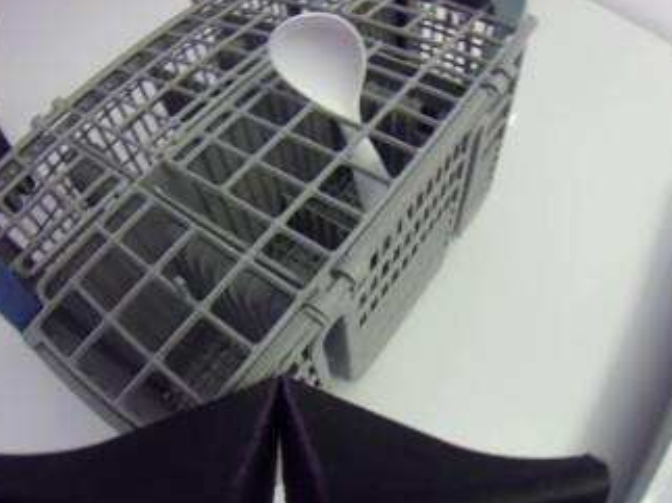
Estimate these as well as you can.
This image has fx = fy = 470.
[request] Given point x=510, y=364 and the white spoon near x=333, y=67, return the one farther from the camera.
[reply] Point x=510, y=364.
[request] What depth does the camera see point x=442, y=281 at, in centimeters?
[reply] About 25.6 cm.
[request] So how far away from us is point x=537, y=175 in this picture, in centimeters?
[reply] About 29.3 cm.
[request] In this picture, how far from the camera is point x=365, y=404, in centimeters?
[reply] About 22.3 cm.
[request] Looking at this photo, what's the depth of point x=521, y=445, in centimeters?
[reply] About 20.6 cm.
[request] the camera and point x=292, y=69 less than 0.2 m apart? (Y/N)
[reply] Y.
